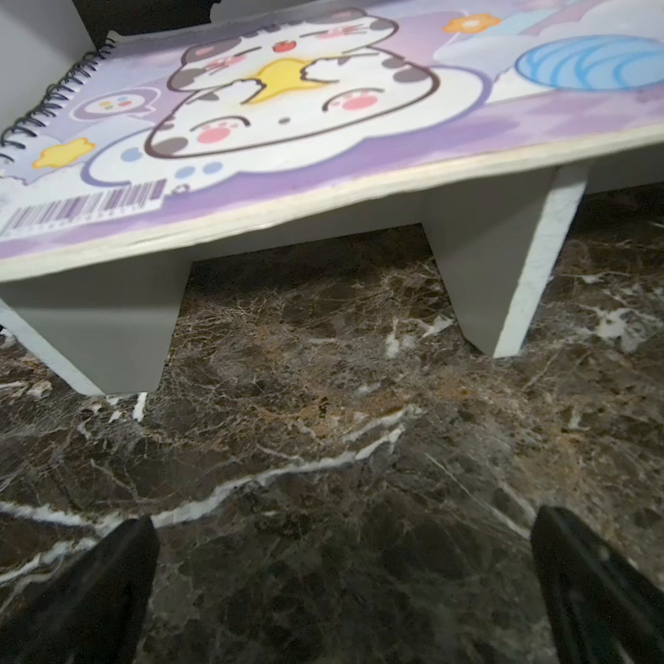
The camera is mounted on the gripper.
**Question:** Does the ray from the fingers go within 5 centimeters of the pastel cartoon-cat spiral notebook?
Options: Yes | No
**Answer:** No

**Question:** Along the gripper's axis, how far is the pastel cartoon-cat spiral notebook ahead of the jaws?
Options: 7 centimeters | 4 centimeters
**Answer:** 7 centimeters

